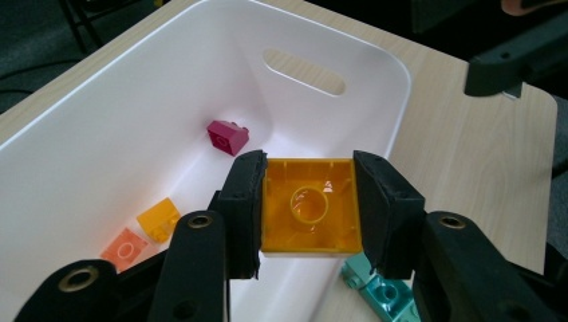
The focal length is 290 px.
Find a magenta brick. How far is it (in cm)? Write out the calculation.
Location: (225, 134)
Endpoints: (207, 126), (244, 145)
Apparent span = √((244 − 207)² + (145 − 126)²) = 42 px
Real span ≈ 4.5 cm
Distance = focal length × real span ÷ apparent span = 290 × 4.5 ÷ 42 = 31.1 cm
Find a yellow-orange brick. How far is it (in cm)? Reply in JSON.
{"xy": [308, 213], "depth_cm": 9.8}
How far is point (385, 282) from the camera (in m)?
0.251
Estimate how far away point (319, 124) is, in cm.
30.4
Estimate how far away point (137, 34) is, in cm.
44.2
